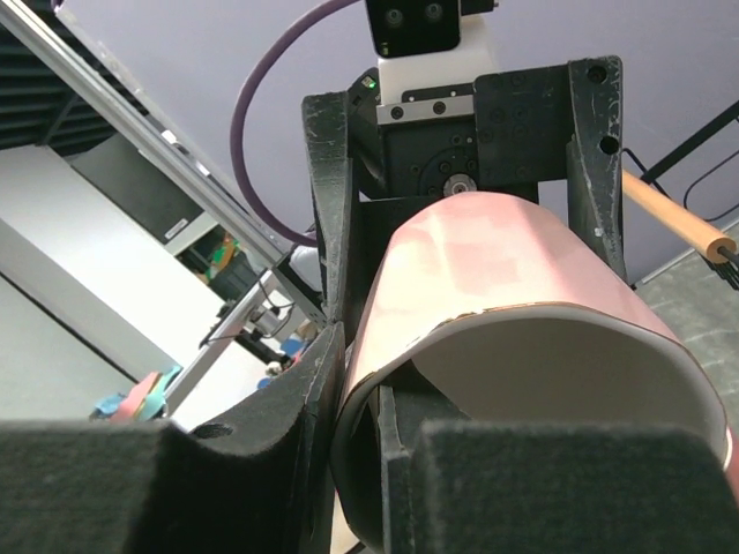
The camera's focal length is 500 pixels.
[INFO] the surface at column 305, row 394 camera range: 9.3 centimetres.
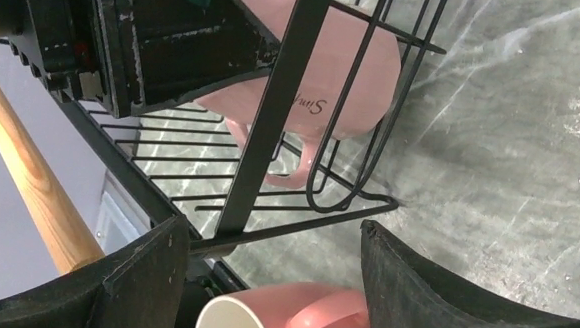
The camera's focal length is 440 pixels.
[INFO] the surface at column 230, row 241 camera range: 17.8 centimetres.
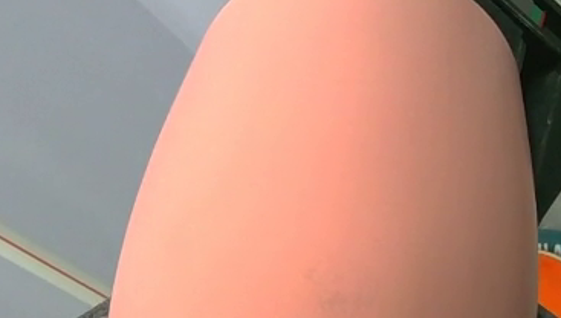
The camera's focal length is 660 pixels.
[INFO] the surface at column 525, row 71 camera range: 18.6 centimetres.
